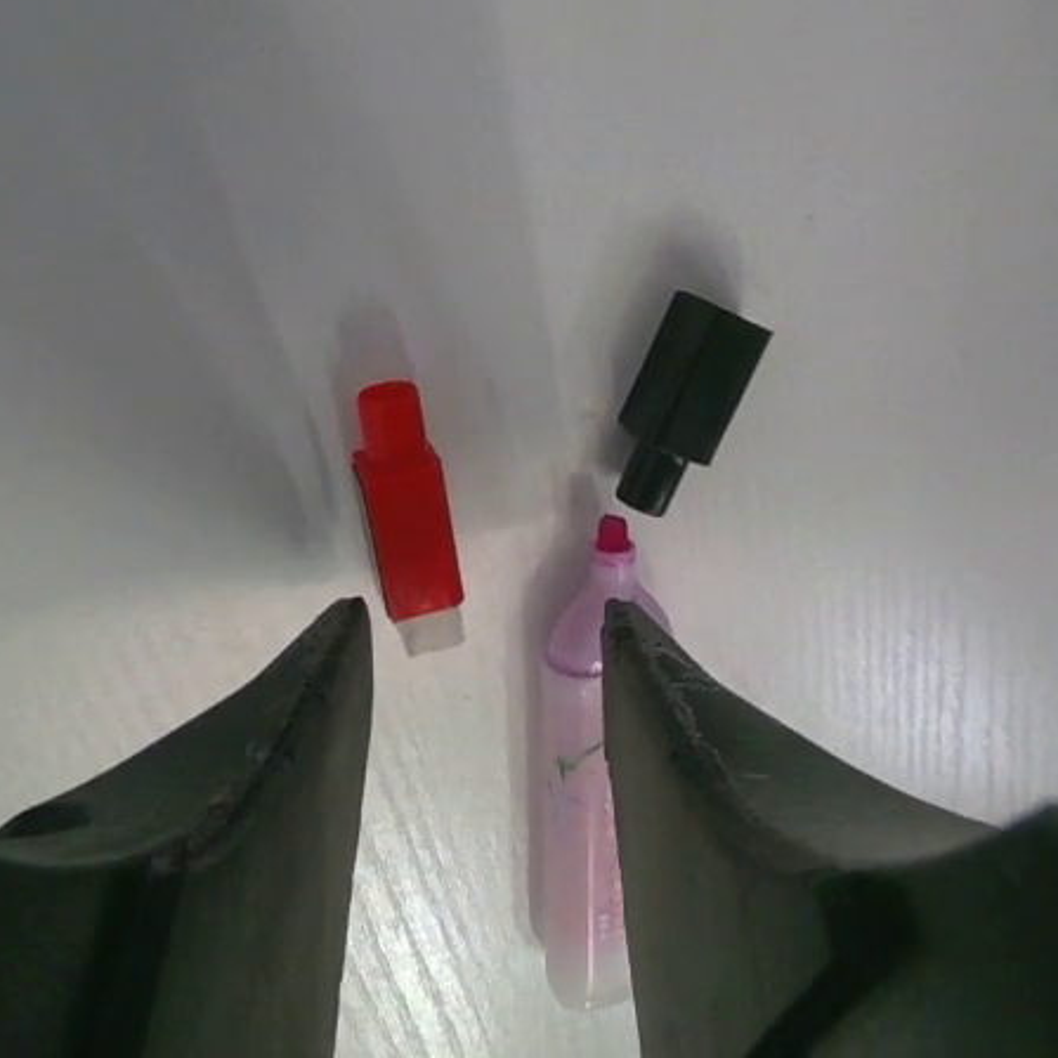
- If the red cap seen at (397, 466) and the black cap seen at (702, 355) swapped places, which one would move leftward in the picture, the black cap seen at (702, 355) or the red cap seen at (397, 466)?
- the black cap
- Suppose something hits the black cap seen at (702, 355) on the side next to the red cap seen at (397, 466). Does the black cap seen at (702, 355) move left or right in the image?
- right
